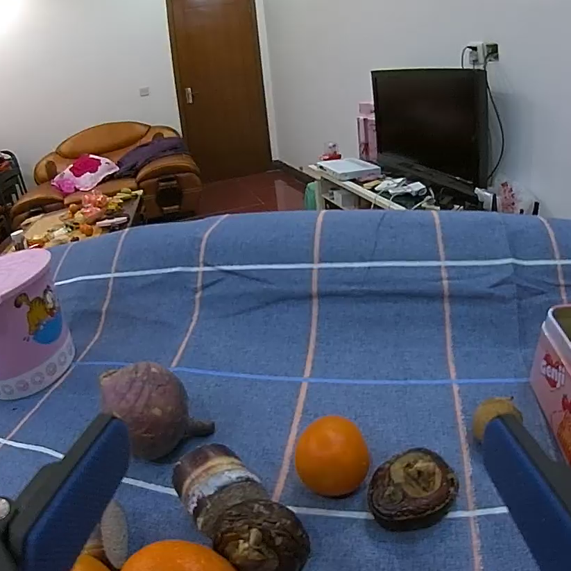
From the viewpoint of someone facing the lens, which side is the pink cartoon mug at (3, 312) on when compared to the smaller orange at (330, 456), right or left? Right.
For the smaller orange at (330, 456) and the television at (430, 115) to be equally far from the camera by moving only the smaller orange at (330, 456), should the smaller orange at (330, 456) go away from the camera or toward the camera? Away from the camera.
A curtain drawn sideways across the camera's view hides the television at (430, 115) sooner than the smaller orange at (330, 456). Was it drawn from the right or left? Right.
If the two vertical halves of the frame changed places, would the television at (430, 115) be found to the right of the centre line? No.
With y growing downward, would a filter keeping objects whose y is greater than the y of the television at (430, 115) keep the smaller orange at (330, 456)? Yes.
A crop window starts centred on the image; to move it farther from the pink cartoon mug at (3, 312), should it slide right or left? Right.
